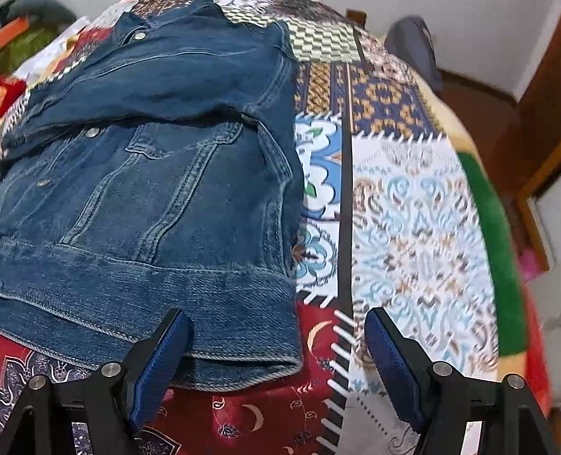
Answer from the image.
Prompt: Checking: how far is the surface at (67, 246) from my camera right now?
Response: 14.0 centimeters

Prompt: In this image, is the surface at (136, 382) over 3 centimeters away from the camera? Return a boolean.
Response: true

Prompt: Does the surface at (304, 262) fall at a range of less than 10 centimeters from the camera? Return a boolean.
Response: false

